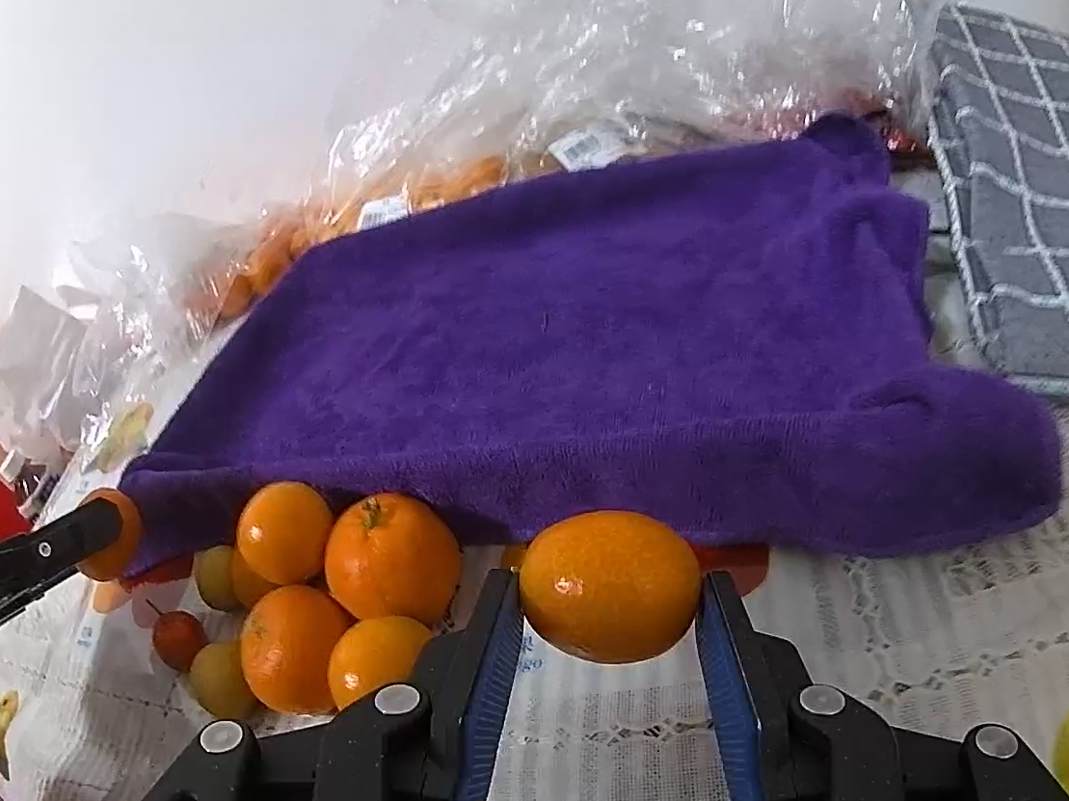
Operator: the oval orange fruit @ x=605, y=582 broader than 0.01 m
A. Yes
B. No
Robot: A
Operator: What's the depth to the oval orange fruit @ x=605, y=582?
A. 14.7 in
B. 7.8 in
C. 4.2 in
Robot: C
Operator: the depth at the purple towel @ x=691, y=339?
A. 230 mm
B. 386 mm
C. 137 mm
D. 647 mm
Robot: A
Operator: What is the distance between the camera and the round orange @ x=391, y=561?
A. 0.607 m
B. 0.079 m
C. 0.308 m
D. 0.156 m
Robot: D
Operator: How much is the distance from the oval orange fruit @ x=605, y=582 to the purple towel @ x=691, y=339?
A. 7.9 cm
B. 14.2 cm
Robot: B
